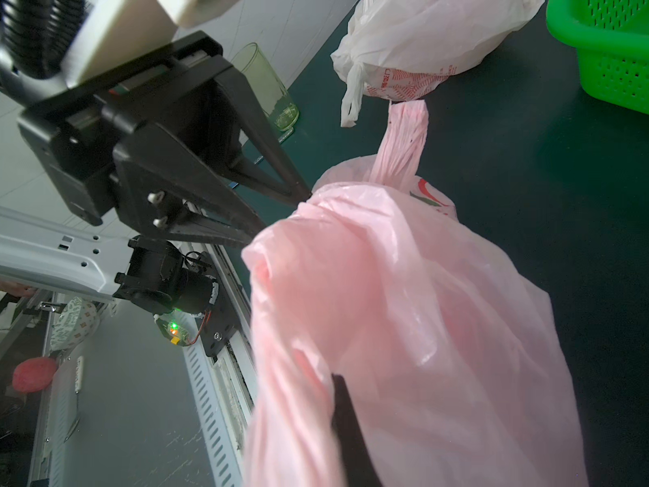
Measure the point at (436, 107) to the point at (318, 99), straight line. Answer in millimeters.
Roughly 290 millimetres.
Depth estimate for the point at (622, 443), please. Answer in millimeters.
I'd say 197 millimetres.
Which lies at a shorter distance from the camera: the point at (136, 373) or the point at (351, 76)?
The point at (351, 76), I think.
